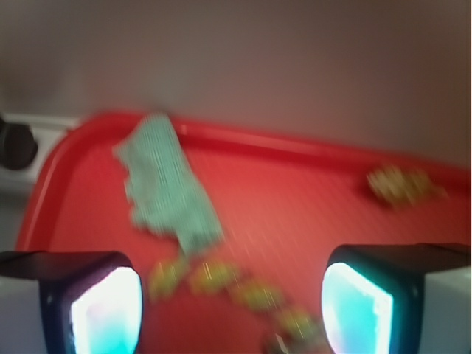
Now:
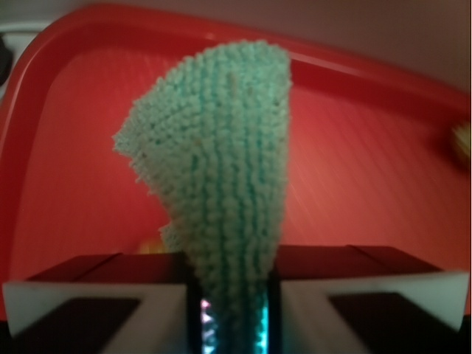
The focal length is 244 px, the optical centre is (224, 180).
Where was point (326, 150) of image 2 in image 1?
[304, 219]
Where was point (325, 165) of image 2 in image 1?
[305, 230]
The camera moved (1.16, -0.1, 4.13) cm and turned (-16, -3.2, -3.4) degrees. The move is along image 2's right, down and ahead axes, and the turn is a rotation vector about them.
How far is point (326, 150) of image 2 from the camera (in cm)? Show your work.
Same point in image 1: (304, 219)
Lens distortion: small
Corrected for the turn = (304, 219) rotated by (16, 3.2, 3.4) degrees = (318, 156)
Parallax in x = 318 - 326 = -8 px, too small to triangulate
Depth by eye: about 14.0 cm
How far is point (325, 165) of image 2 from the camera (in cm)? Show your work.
Same point in image 1: (305, 230)
Lens distortion: small
Corrected for the turn = (305, 230) rotated by (16, 3.2, 3.4) degrees = (318, 167)
Parallax in x = 318 - 325 = -7 px, too small to triangulate
Depth by eye: about 14.0 cm
